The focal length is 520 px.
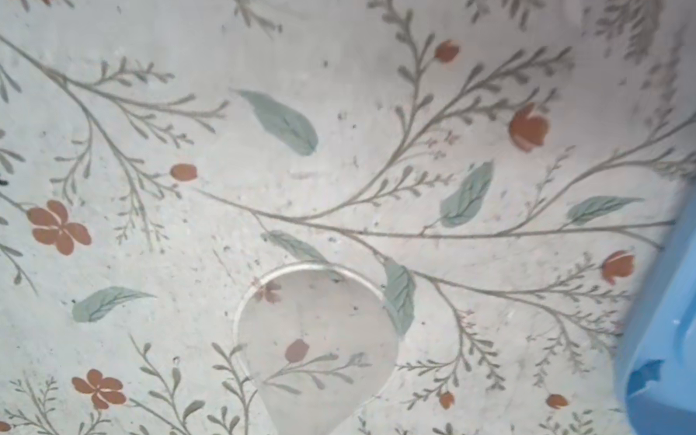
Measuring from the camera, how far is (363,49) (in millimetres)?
155

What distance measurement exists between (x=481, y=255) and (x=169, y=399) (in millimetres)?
132

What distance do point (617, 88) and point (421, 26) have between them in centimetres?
6.0

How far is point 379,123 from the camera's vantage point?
6.37 inches

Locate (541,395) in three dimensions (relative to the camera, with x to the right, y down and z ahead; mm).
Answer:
(76, 66, 192)

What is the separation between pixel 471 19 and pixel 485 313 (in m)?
0.089

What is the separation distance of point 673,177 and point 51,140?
0.193 m

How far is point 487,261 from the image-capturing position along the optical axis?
0.174m

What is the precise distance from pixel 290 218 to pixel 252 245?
0.66 inches

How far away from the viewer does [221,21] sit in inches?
6.16

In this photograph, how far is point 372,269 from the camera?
179mm

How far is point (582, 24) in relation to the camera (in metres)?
0.147

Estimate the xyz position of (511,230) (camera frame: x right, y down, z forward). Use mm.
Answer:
(55, 5, 170)

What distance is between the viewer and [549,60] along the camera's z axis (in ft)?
0.497

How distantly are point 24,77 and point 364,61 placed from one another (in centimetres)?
9.8

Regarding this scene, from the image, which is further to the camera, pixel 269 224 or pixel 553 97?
pixel 269 224

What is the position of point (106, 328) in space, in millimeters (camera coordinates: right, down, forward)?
(-87, 39, 196)

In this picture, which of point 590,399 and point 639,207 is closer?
point 639,207

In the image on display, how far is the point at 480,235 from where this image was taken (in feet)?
0.562

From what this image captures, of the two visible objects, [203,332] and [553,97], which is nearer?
[553,97]

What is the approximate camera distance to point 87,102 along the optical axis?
16.8 centimetres
